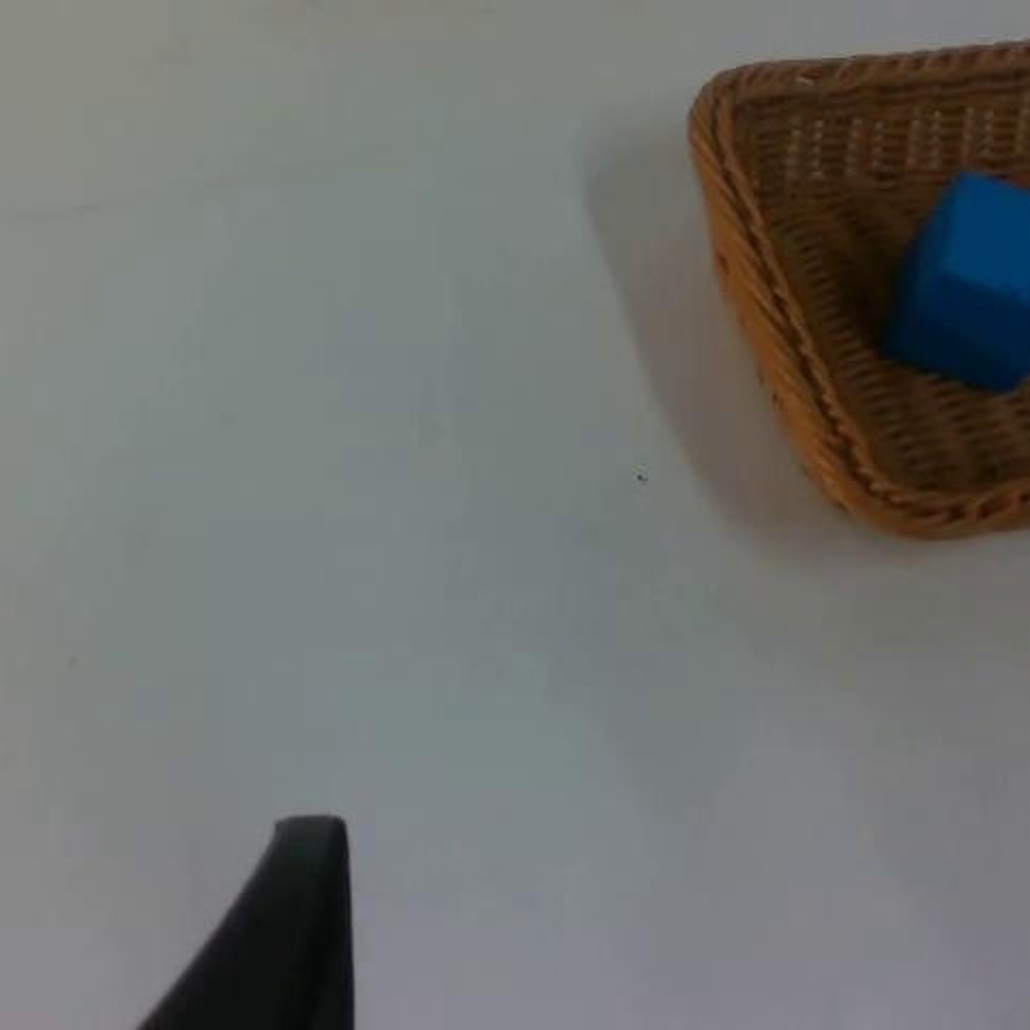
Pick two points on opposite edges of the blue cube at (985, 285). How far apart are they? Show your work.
Actual size ≈ 7.1 cm
Edge pixels: (959, 381), (1013, 184)
Apparent size = √((1013 - 959)² + (381 - 184)²) = 204 px
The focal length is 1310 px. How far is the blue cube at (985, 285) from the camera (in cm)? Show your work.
Distance from the camera = focal length · actual size / apparent size = 1310 · 7.1 / 204 = 45.6 cm
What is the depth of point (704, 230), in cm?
54.5
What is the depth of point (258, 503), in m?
0.467
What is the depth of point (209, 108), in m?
0.552
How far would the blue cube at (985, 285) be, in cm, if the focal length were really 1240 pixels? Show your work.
Distance from the camera = focal length · actual size / apparent size = 1240 · 7.1 / 204 = 43.2 cm
